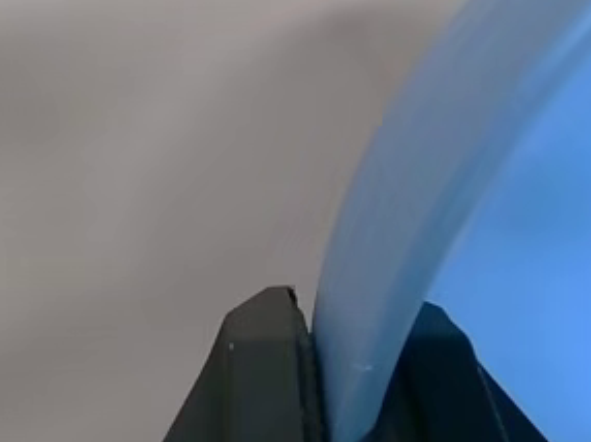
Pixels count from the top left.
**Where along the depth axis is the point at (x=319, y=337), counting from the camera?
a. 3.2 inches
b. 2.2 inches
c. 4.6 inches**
a

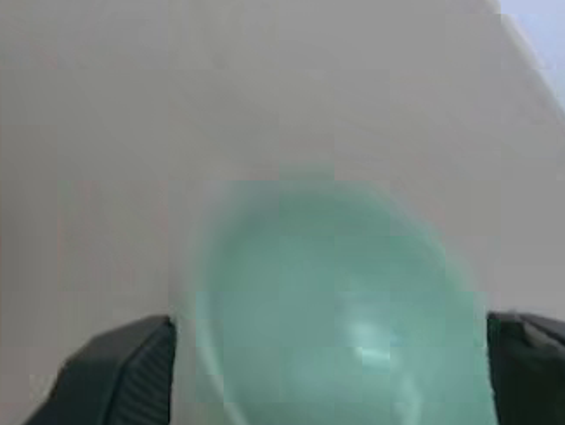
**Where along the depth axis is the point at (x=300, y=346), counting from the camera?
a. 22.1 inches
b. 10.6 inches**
b

